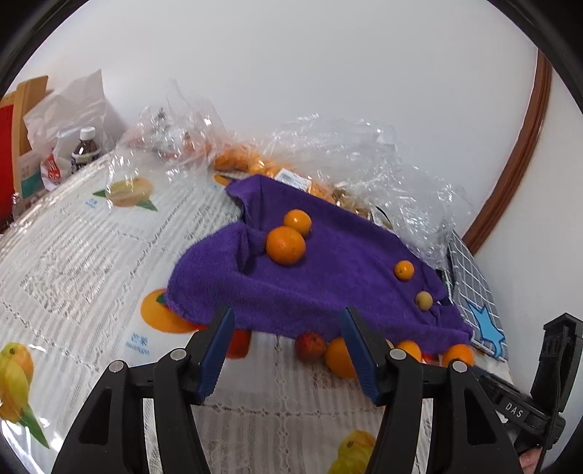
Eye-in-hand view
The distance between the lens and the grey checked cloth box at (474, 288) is 391 mm.
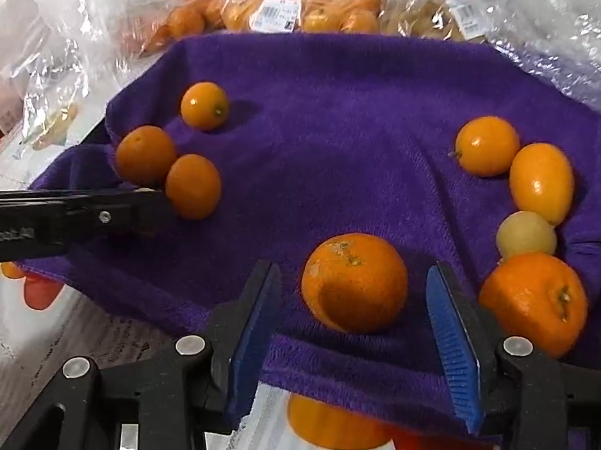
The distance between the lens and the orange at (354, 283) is 137 mm.
